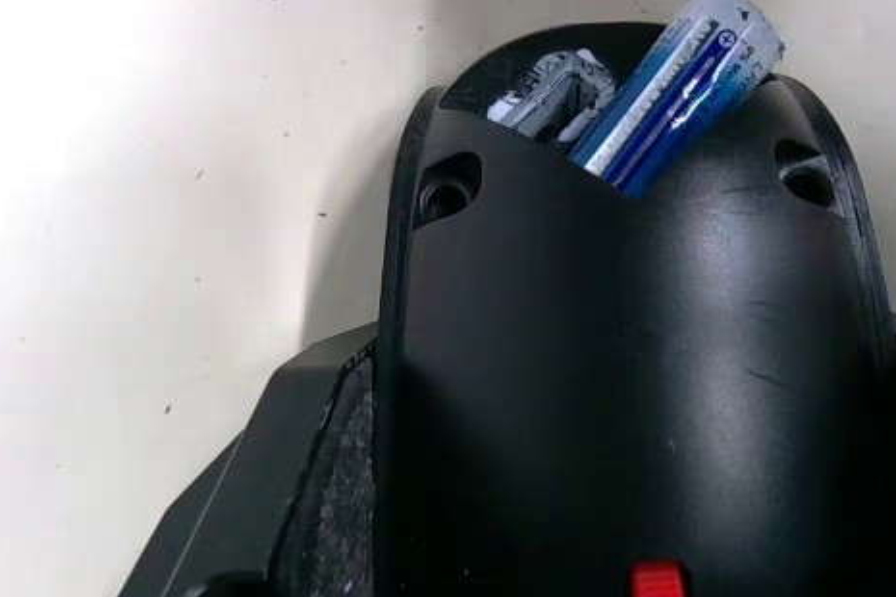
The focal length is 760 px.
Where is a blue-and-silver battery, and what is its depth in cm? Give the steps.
Pixel: (717, 49)
Endpoints: (640, 65), (712, 122)
Apparent size = √((712 − 640)² + (122 − 65)²) = 92 px
Real size ≈ 1.2 cm
Depth = focal length × real size ÷ apparent size = 760 × 1.2 ÷ 92 = 9.9 cm
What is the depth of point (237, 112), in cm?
11.9
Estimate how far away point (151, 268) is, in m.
0.109
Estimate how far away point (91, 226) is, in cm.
11.2
